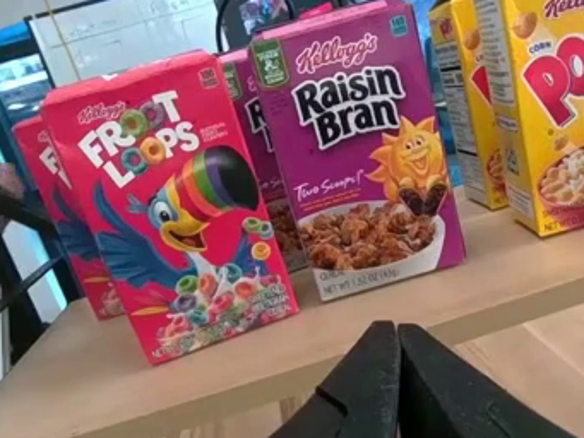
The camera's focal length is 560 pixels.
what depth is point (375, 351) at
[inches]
About 3.5 in.

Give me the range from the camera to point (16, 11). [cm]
I'd say 281.3 cm.

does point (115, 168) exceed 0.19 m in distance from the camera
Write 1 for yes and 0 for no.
1

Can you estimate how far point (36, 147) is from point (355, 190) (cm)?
Just about 18.6 cm.

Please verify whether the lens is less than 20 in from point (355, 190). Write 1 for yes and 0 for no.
1

